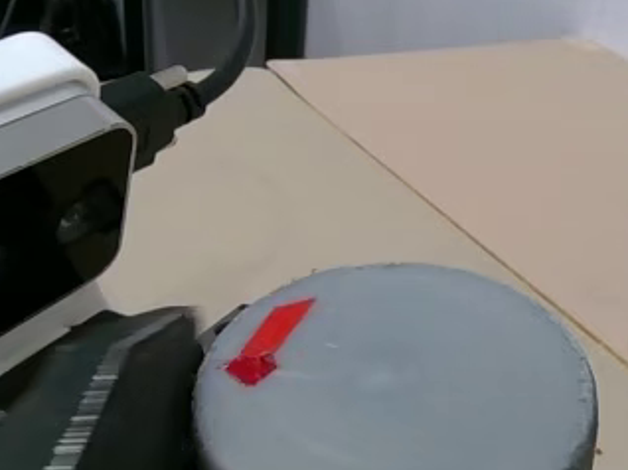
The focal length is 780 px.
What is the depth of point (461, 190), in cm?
50.3
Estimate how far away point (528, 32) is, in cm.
86.2
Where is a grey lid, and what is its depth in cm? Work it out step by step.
Location: (392, 382)
Edges: (198, 430), (595, 430)
Span in pixels = 595 - 198 = 397 px
Physical span: about 4.3 cm
Distance from the camera = focal length * physical span / span in pixels = 780 * 4.3 / 397 = 8.4 cm
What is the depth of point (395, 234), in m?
0.459
